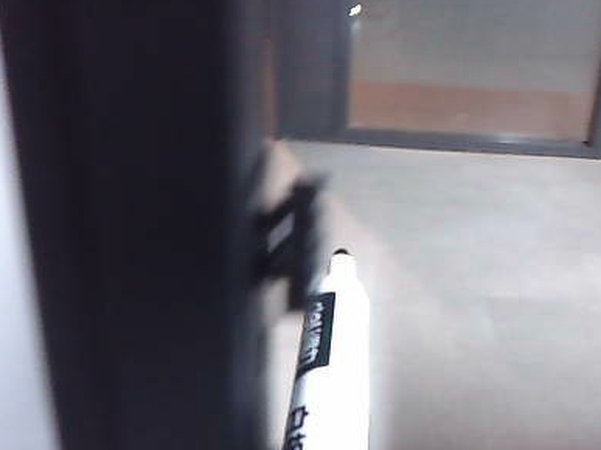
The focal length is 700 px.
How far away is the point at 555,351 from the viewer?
148.1 centimetres

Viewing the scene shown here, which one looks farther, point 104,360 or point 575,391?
point 575,391

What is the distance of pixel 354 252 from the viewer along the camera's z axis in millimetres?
1923

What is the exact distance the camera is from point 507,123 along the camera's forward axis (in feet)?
8.53

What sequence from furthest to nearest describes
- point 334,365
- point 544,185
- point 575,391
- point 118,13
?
point 544,185
point 575,391
point 334,365
point 118,13

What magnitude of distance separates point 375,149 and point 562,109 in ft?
2.33

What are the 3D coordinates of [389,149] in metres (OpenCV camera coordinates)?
(0.335, -0.286, 2.670)

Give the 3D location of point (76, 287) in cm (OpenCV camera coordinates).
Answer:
(-3.5, 1.0, 11.5)

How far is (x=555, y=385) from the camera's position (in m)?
1.38

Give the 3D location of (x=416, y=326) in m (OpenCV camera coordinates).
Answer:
(0.264, 0.232, 1.581)

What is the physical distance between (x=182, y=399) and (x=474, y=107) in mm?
2607

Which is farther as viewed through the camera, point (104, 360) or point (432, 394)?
point (432, 394)

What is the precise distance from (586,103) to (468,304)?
1256mm

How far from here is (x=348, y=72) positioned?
2.59m

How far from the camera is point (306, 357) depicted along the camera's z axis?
11.8cm

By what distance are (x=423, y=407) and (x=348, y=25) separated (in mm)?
1595

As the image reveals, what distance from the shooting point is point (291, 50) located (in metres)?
2.57

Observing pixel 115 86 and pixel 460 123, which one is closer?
pixel 115 86

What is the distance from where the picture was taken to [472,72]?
2.54 metres

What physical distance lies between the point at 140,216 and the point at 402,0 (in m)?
2.53

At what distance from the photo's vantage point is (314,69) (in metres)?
2.59

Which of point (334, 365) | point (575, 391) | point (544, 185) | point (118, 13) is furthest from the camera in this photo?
point (544, 185)

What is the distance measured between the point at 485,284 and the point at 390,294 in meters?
0.25
